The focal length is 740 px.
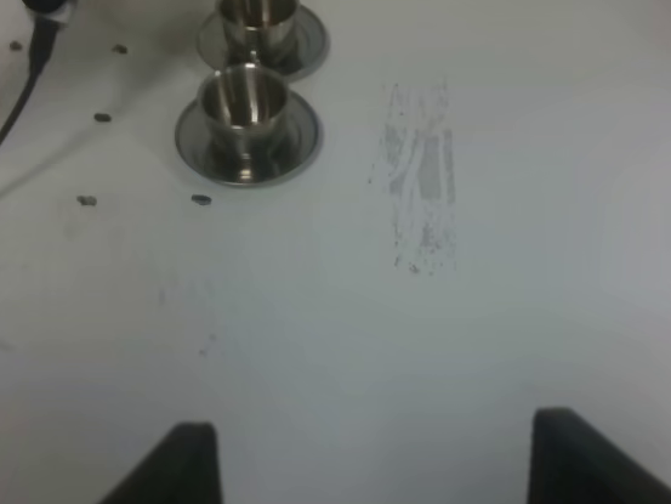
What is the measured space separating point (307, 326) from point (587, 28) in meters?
0.340

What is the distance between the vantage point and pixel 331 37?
0.567 meters

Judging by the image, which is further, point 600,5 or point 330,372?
point 600,5

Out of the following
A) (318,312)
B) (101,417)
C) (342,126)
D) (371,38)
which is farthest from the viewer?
(371,38)

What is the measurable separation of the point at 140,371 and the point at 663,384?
0.912ft

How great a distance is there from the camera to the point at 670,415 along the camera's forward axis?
1.246 ft

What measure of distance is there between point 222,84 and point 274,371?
7.72 inches

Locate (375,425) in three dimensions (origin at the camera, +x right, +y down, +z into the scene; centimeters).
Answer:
(2.0, 8.9, 37.7)

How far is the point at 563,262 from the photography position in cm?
44.0

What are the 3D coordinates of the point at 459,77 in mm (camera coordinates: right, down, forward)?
(90, -127, 540)

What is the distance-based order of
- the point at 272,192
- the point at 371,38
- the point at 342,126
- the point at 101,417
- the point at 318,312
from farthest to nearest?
the point at 371,38, the point at 342,126, the point at 272,192, the point at 318,312, the point at 101,417

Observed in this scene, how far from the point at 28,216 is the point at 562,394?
0.330m

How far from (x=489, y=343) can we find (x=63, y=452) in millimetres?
228

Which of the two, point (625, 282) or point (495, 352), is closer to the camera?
point (495, 352)

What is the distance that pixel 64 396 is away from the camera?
1.273 feet

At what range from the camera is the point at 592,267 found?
43.9cm

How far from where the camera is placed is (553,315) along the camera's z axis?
1.371 feet

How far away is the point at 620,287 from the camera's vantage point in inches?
16.94

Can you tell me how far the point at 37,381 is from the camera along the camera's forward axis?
0.393 meters

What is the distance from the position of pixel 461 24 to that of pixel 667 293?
266mm

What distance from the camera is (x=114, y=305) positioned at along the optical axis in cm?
42.1

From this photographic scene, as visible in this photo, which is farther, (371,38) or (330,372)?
(371,38)

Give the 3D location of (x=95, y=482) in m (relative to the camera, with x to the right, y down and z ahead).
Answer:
(-0.032, 0.031, 0.100)
